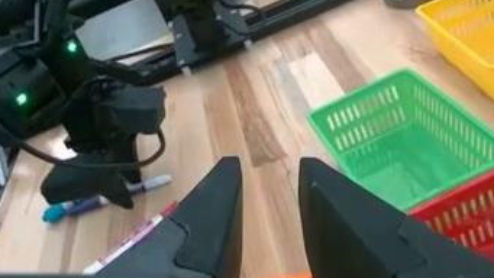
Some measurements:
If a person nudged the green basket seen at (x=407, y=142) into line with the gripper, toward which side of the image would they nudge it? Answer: left
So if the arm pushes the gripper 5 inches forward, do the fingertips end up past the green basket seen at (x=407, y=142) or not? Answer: No
